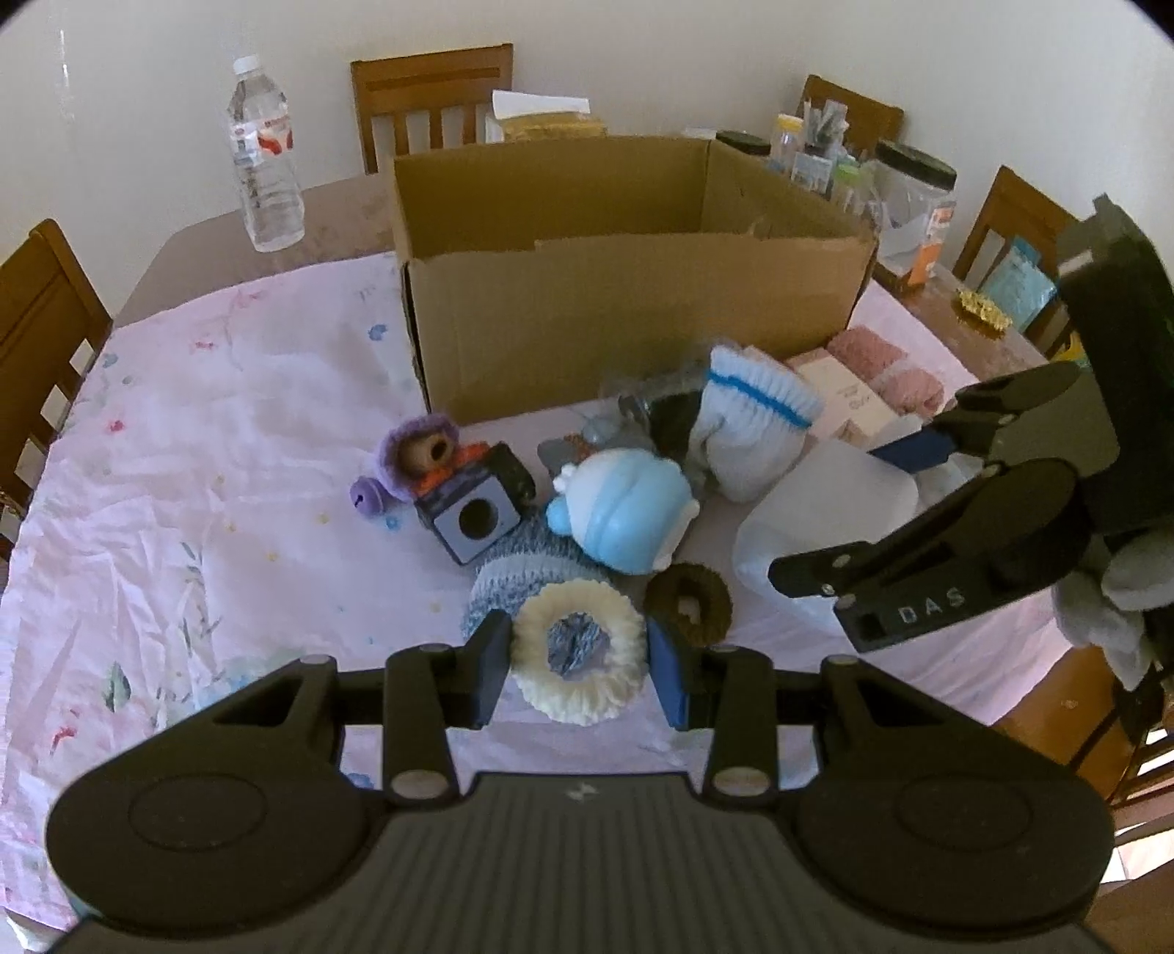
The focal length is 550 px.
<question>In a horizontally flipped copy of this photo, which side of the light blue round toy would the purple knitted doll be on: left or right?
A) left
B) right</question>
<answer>B</answer>
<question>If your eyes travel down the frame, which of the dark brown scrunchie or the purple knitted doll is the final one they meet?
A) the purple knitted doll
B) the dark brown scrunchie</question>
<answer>B</answer>
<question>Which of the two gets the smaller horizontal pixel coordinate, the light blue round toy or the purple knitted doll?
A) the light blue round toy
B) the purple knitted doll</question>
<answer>B</answer>
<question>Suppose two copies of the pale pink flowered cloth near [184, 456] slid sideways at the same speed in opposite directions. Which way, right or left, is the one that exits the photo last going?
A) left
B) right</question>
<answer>B</answer>
